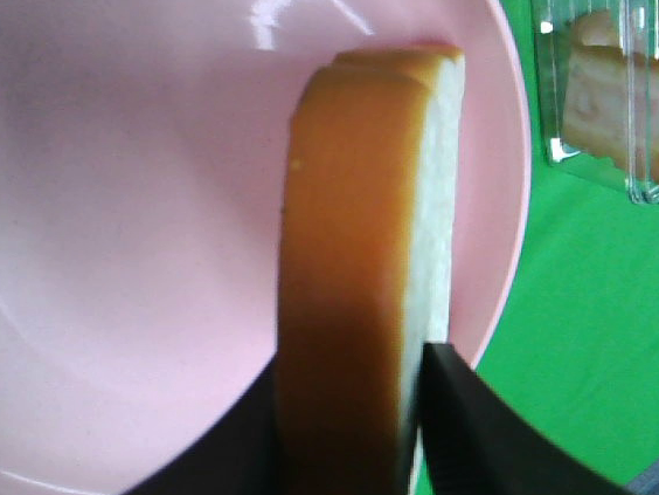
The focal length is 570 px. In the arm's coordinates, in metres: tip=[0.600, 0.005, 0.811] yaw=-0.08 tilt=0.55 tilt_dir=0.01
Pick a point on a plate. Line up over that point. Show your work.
Plate: at (144, 96)
Spot straight below the gripper: (236, 273)
Gap right in the image: about -0.022 m
Gap up in the image: about 0.053 m
Image right, in the arm's axes = (cos(yaw), sin(yaw)) = (cos(-0.08), sin(-0.08)) = (0.997, -0.080)
Image up, in the arm's axes = (-sin(yaw), cos(yaw)) = (0.080, 0.997)
Move = gap right * image right + gap up * image up = -0.022 * (0.997, -0.080) + 0.053 * (0.080, 0.997) = (-0.018, 0.055) m
Goal = tip + move = (0.600, 0.005) + (-0.018, 0.055) = (0.582, 0.060) m
Length of the move = sqrt((-0.018)^2 + 0.055^2) = 0.058 m
Lined up already (within 0.02 m)? 0.058 >= 0.02, so no
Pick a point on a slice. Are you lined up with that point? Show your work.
Slice: at (367, 196)
Spot straight below the gripper: (236, 273)
Gap right in the image: about -0.019 m, after correcting for the viewing angle (in raw pixels, the point is right of the landing spot)
Gap up in the image: about 0.050 m
Image right, in the arm's axes = (cos(yaw), sin(yaw)) = (cos(-0.08), sin(-0.08)) = (0.997, -0.080)
Image up, in the arm's axes = (-sin(yaw), cos(yaw)) = (0.080, 0.997)
Move = gap right * image right + gap up * image up = -0.019 * (0.997, -0.080) + 0.050 * (0.080, 0.997) = (-0.015, 0.051) m
Goal = tip + move = (0.600, 0.005) + (-0.015, 0.051) = (0.585, 0.056) m
Length of the move = sqrt((-0.015)^2 + 0.051^2) = 0.053 m
Lined up (within 0.02 m)? 0.053 >= 0.02, so no
